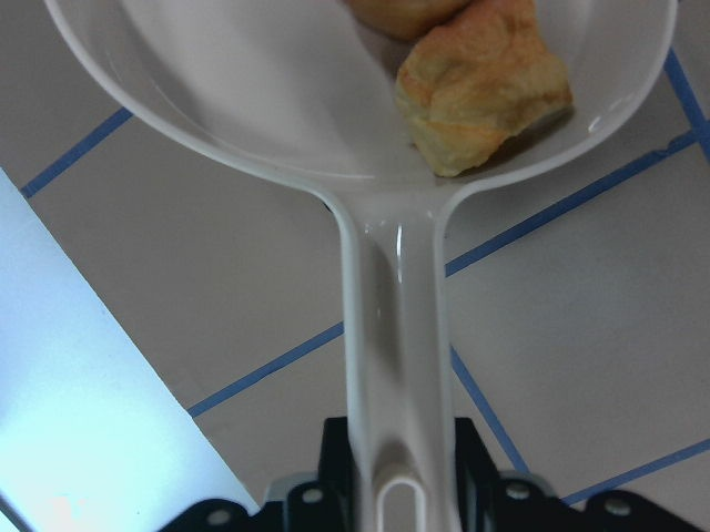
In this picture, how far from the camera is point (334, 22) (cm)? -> 21.3
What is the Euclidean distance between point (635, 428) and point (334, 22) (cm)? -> 38.3
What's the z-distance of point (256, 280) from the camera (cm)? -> 41.3
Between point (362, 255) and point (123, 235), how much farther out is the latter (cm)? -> 27.3
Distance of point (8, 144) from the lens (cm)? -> 40.4
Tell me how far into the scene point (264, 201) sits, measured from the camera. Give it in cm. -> 39.4
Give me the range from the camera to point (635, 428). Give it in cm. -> 41.2
